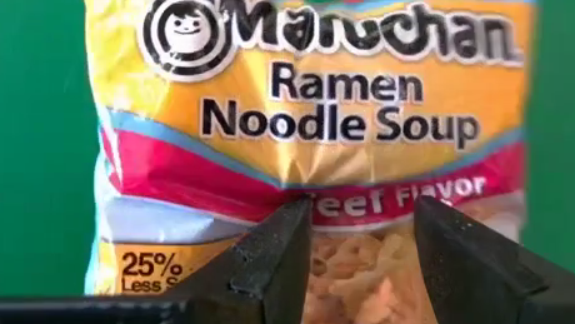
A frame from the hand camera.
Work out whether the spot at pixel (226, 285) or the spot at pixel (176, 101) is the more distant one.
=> That's the spot at pixel (176, 101).
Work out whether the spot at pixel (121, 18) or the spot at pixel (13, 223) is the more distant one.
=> That's the spot at pixel (13, 223).
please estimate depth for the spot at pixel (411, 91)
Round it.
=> Somewhere near 4 inches.
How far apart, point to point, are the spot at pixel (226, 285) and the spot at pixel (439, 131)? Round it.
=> Close to 2 inches.
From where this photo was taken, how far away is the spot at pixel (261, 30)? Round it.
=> I'd estimate 3 inches.
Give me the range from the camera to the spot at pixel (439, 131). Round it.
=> 4 inches, roughly.
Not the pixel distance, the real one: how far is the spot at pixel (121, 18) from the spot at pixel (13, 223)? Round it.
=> That's roughly 3 inches.
